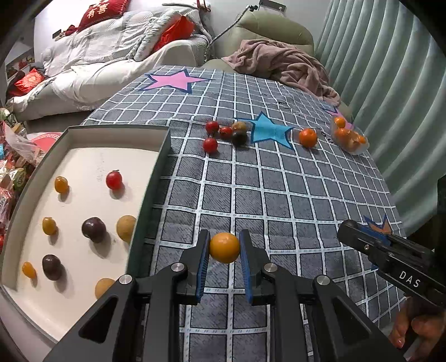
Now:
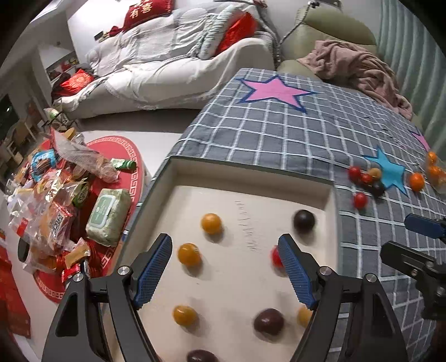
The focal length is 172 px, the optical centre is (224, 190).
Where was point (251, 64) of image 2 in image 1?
[173, 63]
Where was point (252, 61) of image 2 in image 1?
[176, 61]
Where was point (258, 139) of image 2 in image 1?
[136, 113]
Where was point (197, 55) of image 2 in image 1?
[133, 57]
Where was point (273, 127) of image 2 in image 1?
[153, 105]
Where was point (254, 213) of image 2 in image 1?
[109, 158]
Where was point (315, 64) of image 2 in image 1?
[236, 60]
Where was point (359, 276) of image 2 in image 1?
[199, 208]
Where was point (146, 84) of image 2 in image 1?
[85, 85]
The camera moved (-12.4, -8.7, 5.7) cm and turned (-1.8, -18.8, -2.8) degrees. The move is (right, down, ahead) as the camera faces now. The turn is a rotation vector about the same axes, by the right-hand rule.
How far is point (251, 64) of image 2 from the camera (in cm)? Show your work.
Same point in image 1: (173, 63)
Lens distortion: too large to triangulate
Depth ≈ 69.1 cm
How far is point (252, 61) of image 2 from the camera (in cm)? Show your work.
Same point in image 1: (176, 61)
Lens distortion: too large to triangulate
Depth ≈ 67.8 cm
